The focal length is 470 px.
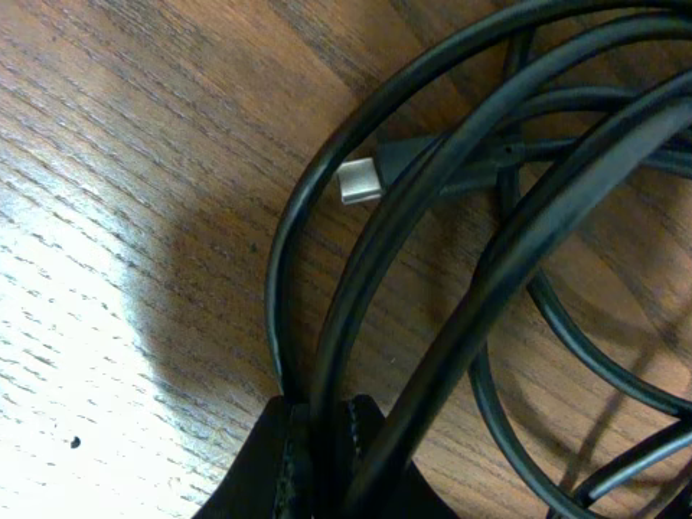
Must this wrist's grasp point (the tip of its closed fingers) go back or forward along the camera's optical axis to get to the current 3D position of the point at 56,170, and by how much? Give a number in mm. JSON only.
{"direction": "back", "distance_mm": 19}

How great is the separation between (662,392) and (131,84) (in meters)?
0.130

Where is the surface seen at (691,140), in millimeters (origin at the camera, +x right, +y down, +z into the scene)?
(69, -24, 96)

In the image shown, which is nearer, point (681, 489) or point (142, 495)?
point (142, 495)

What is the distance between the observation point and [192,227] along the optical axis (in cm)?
8.3

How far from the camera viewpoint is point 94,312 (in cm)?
8.3

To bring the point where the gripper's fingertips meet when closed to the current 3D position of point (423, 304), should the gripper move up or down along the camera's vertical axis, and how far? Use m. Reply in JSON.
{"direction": "up", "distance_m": 0.025}

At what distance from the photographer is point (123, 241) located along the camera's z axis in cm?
8.1

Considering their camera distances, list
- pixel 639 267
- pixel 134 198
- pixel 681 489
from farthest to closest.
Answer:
pixel 681 489 → pixel 639 267 → pixel 134 198

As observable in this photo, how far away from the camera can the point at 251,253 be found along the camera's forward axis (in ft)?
0.284

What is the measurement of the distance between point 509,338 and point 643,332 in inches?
1.35

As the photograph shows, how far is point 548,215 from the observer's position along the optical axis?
67 millimetres

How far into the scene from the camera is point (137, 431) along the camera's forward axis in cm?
9.1

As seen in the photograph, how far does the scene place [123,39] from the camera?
7.3cm

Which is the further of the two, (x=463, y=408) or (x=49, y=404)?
(x=463, y=408)

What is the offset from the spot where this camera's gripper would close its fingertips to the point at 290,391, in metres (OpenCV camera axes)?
(-0.005, -0.008, -0.002)

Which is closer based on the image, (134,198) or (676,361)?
(134,198)

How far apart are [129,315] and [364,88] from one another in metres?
0.059

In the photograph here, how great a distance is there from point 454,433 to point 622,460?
0.046m

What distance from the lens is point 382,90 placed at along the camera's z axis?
8.2 centimetres

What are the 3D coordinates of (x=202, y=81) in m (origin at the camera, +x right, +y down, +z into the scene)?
(-0.024, -0.030, 0.077)

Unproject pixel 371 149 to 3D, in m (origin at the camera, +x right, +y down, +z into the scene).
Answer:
(0.004, -0.020, 0.086)

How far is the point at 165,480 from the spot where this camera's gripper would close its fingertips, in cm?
3.5

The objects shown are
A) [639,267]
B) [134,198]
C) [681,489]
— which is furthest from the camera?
[681,489]

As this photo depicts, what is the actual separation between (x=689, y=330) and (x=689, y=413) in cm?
2.0

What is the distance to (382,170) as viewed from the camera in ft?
0.272
